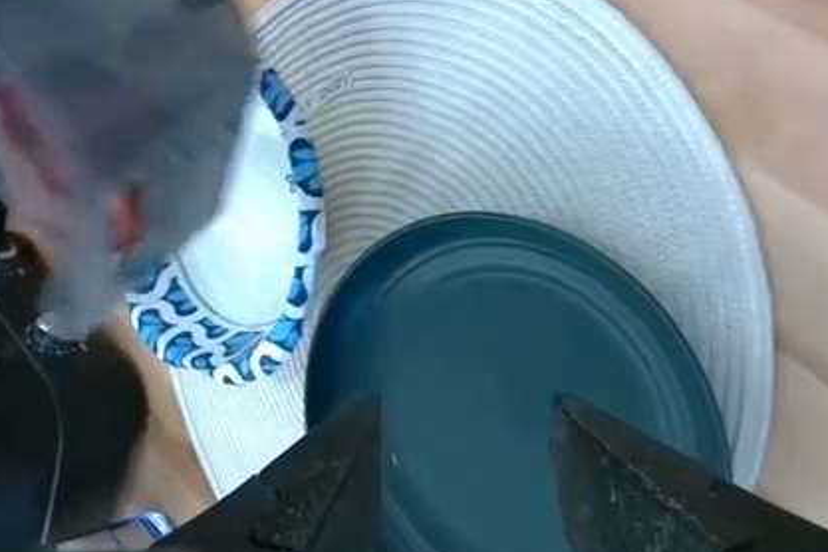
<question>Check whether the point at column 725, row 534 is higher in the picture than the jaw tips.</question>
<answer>no</answer>
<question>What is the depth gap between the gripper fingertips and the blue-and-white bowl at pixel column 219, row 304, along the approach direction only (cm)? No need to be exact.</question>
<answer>around 27 centimeters</answer>
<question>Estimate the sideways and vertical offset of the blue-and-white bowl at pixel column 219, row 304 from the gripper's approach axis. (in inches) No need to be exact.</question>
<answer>left by 5 inches and down by 3 inches</answer>
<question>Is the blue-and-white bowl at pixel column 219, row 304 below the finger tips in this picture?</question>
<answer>no</answer>
